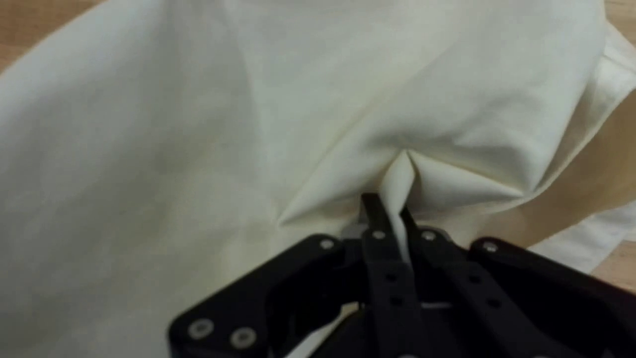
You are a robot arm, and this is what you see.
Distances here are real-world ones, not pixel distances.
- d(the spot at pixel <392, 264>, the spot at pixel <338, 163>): 70 mm
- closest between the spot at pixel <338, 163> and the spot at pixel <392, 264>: the spot at pixel <392, 264>
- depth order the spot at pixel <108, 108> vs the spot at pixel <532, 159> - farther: the spot at pixel <108, 108>
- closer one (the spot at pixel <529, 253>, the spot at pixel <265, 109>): the spot at pixel <529, 253>
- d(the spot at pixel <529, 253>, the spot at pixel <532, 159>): 58 mm
